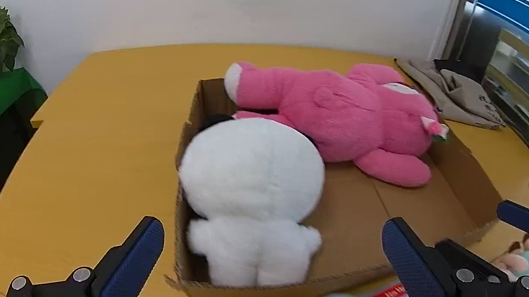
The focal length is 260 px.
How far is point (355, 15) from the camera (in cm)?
80.1
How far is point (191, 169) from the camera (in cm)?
25.3
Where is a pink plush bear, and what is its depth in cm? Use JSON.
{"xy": [363, 117], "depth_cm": 37.0}
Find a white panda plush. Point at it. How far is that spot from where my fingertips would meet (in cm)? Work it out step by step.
Where the fingertips would meet: pixel (273, 209), depth ≈ 13.1 cm
White panda plush: pixel (249, 175), depth ≈ 23.8 cm
Ahead = object depth - fingertip depth = 23.8 - 13.1 = 10.7 cm
Right of the fingertips ≈ -2.1 cm
Down from the fingertips ≈ -0.3 cm
Straight-line distance = √(ahead² + right² + down²) = √(10.7² + (-2.1)² + (-0.3)²) = 10.9 cm
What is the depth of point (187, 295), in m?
0.199
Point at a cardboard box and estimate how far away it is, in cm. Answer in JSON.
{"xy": [456, 206], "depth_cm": 37.2}
